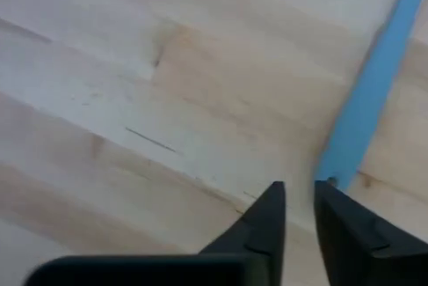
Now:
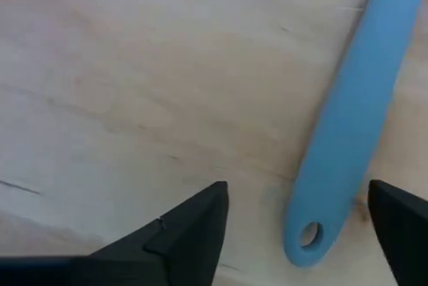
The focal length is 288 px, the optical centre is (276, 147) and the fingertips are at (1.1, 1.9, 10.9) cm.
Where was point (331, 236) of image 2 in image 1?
[342, 186]
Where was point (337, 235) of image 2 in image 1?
[346, 187]
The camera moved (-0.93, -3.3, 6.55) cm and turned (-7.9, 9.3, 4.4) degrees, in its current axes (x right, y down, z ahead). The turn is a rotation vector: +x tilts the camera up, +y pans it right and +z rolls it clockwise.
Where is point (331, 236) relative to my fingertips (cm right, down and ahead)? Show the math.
Same point in image 1: (342, 186)
Lens distortion: small
With the camera's turn undone = (342, 186) rotated by (7.9, -9.3, -4.4) degrees = (295, 142)
Parallax in y = 142 - 236 = -94 px
Pixels from centre = 142 - 147 = -5 px
Depth = (focal length * move down - pixels from centre * move ahead) / parallax = (288 * (-3.3) - (-5) * 6.55) / (-94) = (-950.4 - (-32.75)) / (-94) = -917.65 / (-94) = 9.8 cm
Right of the camera = (x - centre x) * depth / focal length = (331 - 276) * 9.8 / 288 = 1.9 cm
Down from the camera = (y - centre y) * depth / focal length = (236 - 147) * 9.8 / 288 = 3.0 cm
From the fingertips = (right, down, depth) - fingertips = (1.9, 3.0, 9.8) - (1.1, 1.9, 10.9) = (0.8, 1.1, -1.1) cm
If I closed now, would that point be between the fingertips? yes
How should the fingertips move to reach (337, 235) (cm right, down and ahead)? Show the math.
Same point in image 1: (346, 187)
Lens distortion: small
With the camera's turn undone = (346, 187) rotated by (7.9, -9.3, -4.4) degrees = (299, 143)
Parallax in y = 143 - 235 = -92 px
Pixels from centre = 143 - 147 = -4 px
Depth = (focal length * move down - pixels from centre * move ahead) / parallax = (288 * (-3.3) - (-4) * 6.55) / (-92) = (-950.4 - (-26.2)) / (-92) = -924.2 / (-92) = 10.0 cm
Right of the camera = (x - centre x) * depth / focal length = (337 - 276) * 10.0 / 288 = 2.1 cm
Down from the camera = (y - centre y) * depth / focal length = (235 - 147) * 10.0 / 288 = 3.1 cm
From the fingertips = (right, down, depth) - fingertips = (2.1, 3.1, 10.0) - (1.1, 1.9, 10.9) = (1.0, 1.2, -0.9) cm
If I closed now, would that point be between the fingertips? yes
